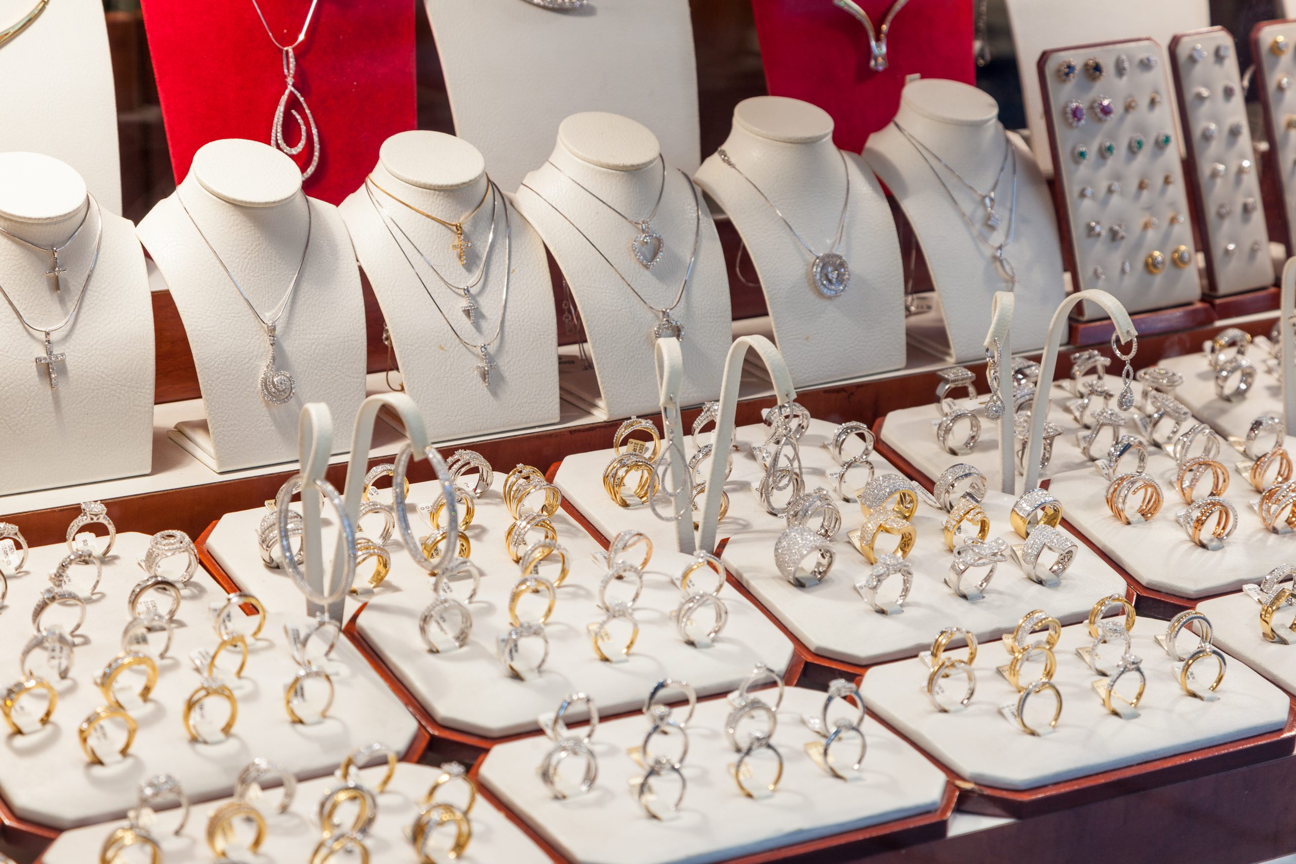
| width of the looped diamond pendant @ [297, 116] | 2 centimeters. |
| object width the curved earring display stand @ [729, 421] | 3 centimeters. |
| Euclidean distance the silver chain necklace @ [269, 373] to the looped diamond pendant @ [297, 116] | 17 centimeters. |
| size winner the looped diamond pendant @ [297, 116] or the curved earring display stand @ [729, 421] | The curved earring display stand. |
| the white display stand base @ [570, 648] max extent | 24 centimeters. |
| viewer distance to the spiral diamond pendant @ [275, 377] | 92 centimeters. |
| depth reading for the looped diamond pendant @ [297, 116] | 102 centimeters. |
